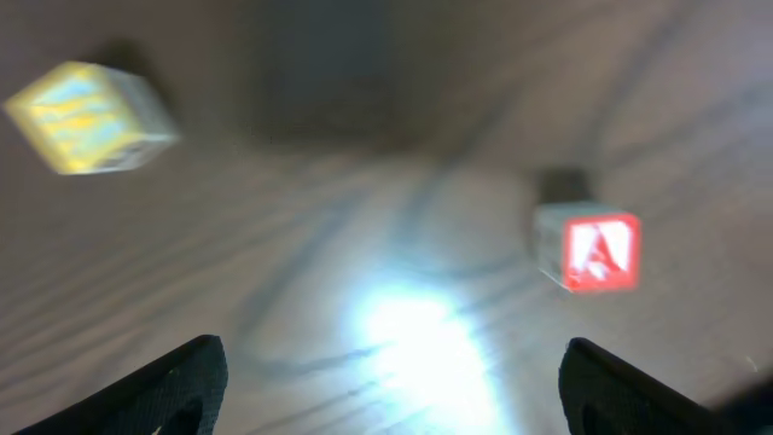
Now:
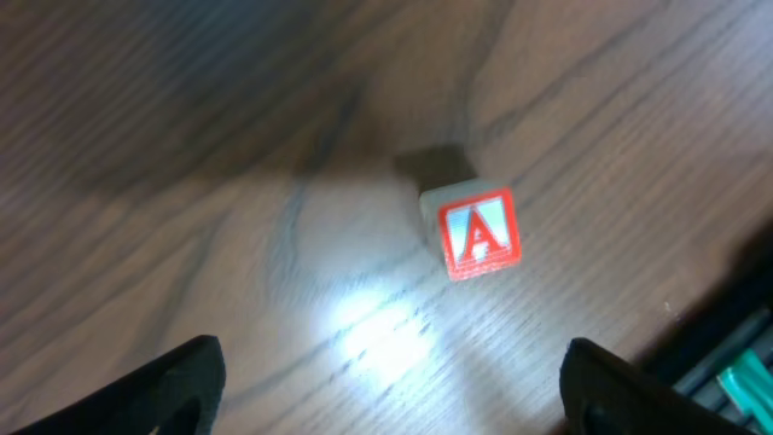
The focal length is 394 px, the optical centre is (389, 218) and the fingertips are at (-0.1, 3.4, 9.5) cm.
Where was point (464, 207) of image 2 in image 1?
[591, 225]
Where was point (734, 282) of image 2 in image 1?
out of view
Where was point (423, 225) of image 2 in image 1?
[533, 234]
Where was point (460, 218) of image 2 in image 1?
[585, 235]
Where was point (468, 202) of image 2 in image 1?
[596, 222]
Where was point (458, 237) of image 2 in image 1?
[579, 252]
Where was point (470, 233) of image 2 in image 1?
[591, 251]
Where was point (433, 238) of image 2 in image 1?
[545, 248]
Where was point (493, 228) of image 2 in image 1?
[614, 251]
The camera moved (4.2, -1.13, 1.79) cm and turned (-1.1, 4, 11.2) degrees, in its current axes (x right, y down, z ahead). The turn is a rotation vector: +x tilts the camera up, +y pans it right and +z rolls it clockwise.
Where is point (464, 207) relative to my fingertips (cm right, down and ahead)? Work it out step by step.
In image 1: (591, 225)
Lens distortion: small
Corrected for the turn = (591, 225) rotated by (1.1, -4, -11.2) degrees = (555, 182)
Parallax in x = 555 - 464 = 91 px
Pixels from centre = 555 - 389 = 166 px
Depth = (focal length * move right - pixels from centre * move ahead) / parallax = (394 * 4.2 - 166 * 1.79) / 91 = (1654.8 - 297.14) / 91 = 1357.66 / 91 = 14.9 cm
Right of the camera = (x - centre x) * depth / focal length = (464 - 389) * 14.9 / 394 = 2.8 cm
Down from the camera = (y - centre y) * depth / focal length = (207 - 218) * 14.9 / 394 = -0.4 cm
From the fingertips = (right, down, depth) - fingertips = (2.8, -0.4, 14.9) - (-0.1, 3.4, 9.5) = (2.9, -3.8, 5.4) cm
Would the fingertips close on that exact spot? no
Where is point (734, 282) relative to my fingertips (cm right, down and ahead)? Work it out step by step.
In image 1: out of view, so can't triangulate
Depth by eye: about 20.8 cm
Right of the camera: about 18.5 cm
Down from the camera: about 3.4 cm
From the fingertips = (right, down, depth) - fingertips = (18.5, 3.4, 20.8) - (-0.1, 3.4, 9.5) = (18.6, 0.0, 11.3) cm
Would the fingertips close on that exact spot? no
